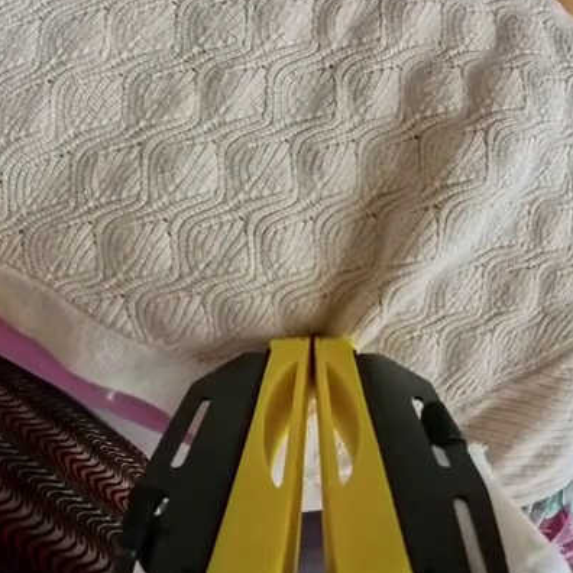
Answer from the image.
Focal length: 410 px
[request] If I'm looking through this camera, how far away is pixel 107,188? No need to be exact. Answer in a sentence.
[reply] Pixel 107,188 sits 14 cm from the camera.
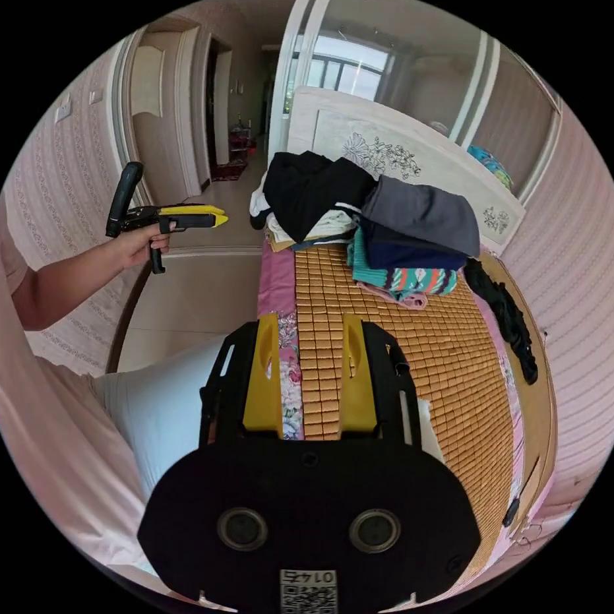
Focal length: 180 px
[request] If I'm looking through this camera, how far away is pixel 382,318? No need to be exact. Answer in a sentence.
[reply] Pixel 382,318 sits 43 cm from the camera.
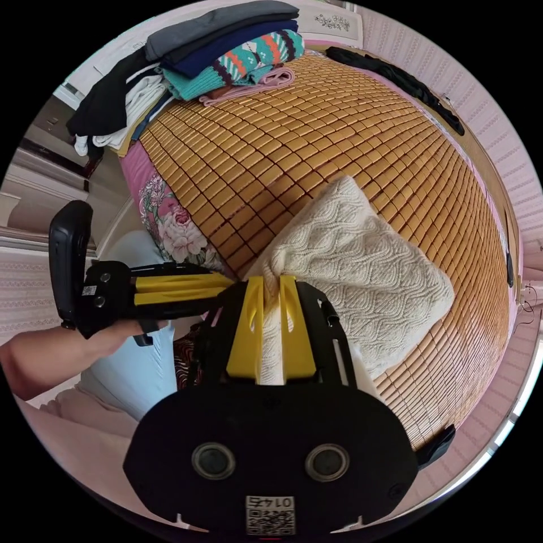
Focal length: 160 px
[request] If I'm looking through this camera, how far away is pixel 250,260? No need to be exact. Answer in a sentence.
[reply] Pixel 250,260 sits 25 cm from the camera.
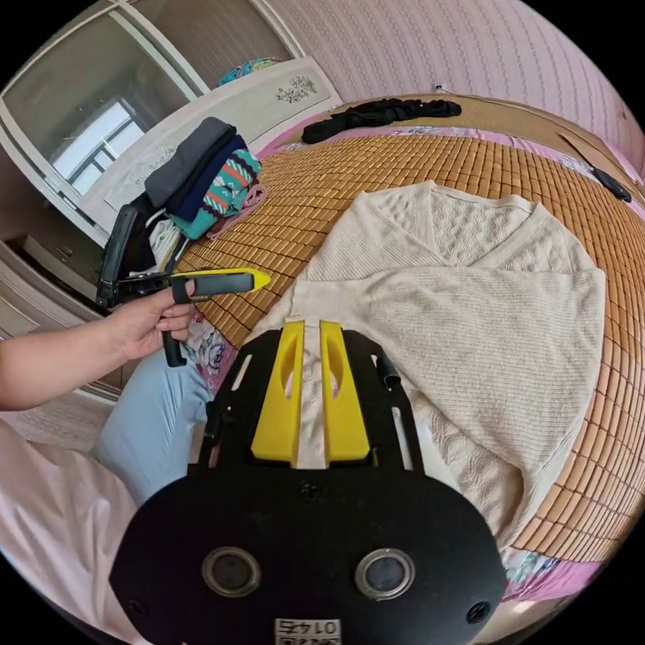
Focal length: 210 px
[request] If I'm looking through this camera, how far away is pixel 231,195? No need to be exact. Answer in a sentence.
[reply] Pixel 231,195 sits 49 cm from the camera.
